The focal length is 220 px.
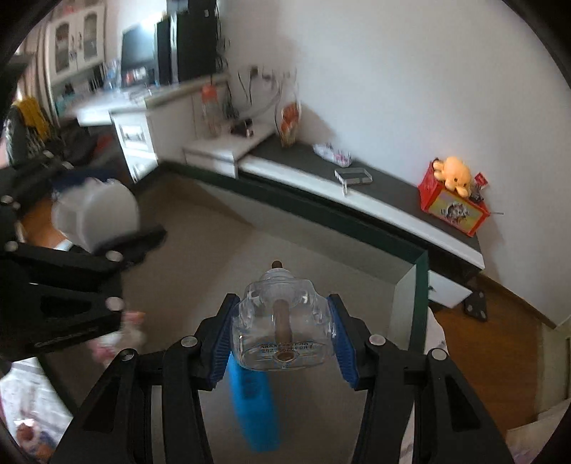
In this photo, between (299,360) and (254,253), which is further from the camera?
(254,253)

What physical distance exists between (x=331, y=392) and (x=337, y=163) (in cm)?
96.3

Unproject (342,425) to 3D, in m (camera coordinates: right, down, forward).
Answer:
(0.043, 0.127, 0.111)

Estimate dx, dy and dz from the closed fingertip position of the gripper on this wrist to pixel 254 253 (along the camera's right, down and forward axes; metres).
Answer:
(-0.025, -0.028, 0.070)

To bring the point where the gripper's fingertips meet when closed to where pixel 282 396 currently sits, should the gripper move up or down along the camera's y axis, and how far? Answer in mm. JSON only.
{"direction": "down", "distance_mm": 67}

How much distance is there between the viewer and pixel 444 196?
0.708 metres

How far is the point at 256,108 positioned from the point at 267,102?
0.077m

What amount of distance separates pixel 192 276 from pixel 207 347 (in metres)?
0.115

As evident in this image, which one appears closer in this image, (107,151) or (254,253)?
(254,253)

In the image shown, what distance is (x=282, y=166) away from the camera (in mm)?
871

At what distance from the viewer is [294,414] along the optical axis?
11.6cm

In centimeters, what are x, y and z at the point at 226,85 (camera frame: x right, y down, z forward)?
(-28.9, -84.3, 92.2)

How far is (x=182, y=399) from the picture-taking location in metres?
0.047

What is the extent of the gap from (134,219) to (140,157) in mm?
974

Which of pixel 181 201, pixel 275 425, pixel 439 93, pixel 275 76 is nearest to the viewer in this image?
pixel 275 425

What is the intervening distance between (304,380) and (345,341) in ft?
0.263

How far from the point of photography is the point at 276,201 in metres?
0.191

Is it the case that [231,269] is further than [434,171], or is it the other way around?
[434,171]

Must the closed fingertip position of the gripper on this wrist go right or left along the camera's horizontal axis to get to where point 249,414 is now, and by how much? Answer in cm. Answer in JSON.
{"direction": "left", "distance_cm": 2.0}

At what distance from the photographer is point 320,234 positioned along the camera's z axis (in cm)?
19.5

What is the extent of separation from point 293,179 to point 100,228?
0.782 metres

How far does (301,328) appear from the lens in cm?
9.1

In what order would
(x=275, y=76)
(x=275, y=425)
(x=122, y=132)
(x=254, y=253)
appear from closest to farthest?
(x=275, y=425) < (x=254, y=253) < (x=122, y=132) < (x=275, y=76)

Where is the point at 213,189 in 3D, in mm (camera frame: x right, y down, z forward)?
(-67, -55, 206)

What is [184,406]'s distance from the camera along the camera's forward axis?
0.147 ft

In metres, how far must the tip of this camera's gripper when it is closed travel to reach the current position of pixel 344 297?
0.075

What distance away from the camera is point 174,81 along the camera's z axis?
2.236 ft
